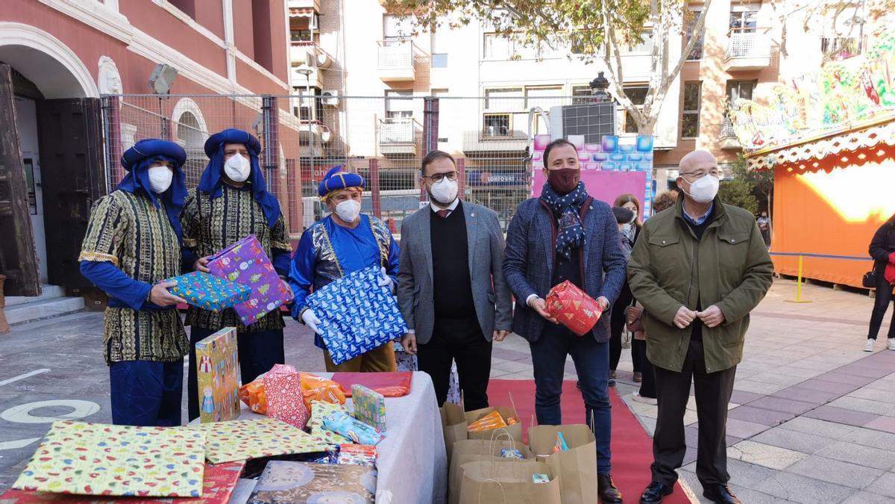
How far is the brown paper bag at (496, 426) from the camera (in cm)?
266.8
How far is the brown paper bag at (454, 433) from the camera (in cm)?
262.9
